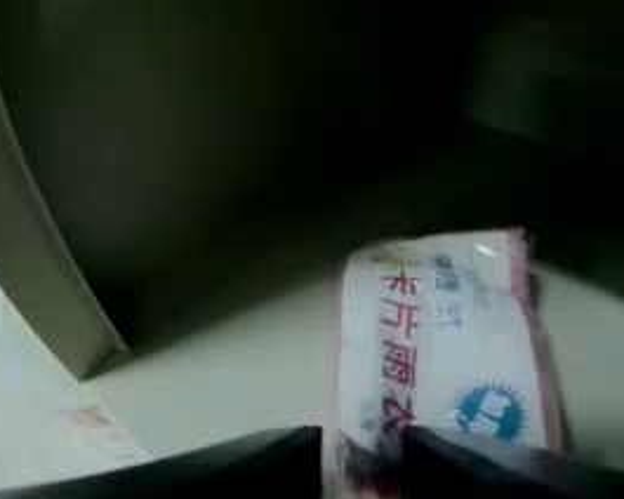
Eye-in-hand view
[request] Now determine: the flat white packet near x=453, y=342 or the spot at x=144, y=347, which is farther from the camera?
(A) the flat white packet near x=453, y=342 (B) the spot at x=144, y=347
[reply] (B)
[request] Need depth of the spot at x=222, y=149 from the camera.
(A) 185mm (B) 67mm (C) 309mm (D) 111mm
[reply] (A)
[request] Give the depth of the spot at x=76, y=187 relative to the camera.
(A) 78mm (B) 132mm
[reply] (B)
[request] distance from camera to the spot at x=38, y=276?
(A) 310mm (B) 529mm (C) 181mm (D) 106mm
[reply] (D)
[request] Looking at this photo, what's the depth of the spot at x=55, y=450?
(A) 49mm (B) 32mm (C) 76mm (D) 118mm
[reply] (D)
[request] How far from the camera would you say the spot at x=594, y=335 is?
(A) 29mm (B) 85mm (C) 49mm (D) 148mm
[reply] (D)
[request] Could you estimate how far the spot at x=168, y=375 is from the camera?
(A) 77mm (B) 262mm (C) 142mm
[reply] (C)
[request] How far is the spot at x=594, y=335 located from the flat white packet near x=453, y=342?
(A) 64mm (B) 97mm (C) 43mm (D) 146mm
[reply] (B)
